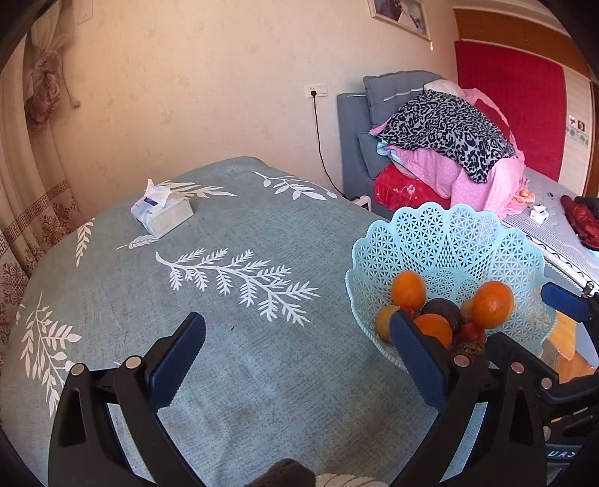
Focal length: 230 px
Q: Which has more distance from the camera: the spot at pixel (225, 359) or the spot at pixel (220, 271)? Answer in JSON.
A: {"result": "spot at pixel (220, 271)"}
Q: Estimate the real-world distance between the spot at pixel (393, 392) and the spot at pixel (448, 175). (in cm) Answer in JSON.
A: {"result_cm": 119.4}
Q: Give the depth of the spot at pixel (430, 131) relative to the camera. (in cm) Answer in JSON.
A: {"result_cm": 104.0}
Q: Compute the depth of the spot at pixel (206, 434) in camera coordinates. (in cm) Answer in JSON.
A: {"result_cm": 13.1}
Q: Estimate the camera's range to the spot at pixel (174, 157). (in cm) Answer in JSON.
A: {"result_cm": 100.3}
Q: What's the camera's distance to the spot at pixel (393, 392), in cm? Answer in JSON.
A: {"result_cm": 14.7}
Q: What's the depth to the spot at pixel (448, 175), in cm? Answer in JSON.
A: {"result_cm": 97.1}
